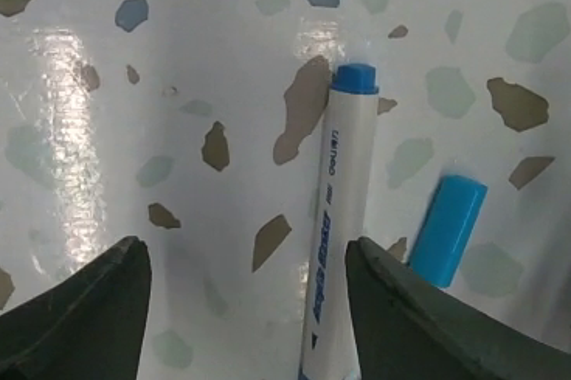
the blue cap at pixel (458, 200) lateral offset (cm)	5.9 to the right
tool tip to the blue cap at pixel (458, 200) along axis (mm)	22
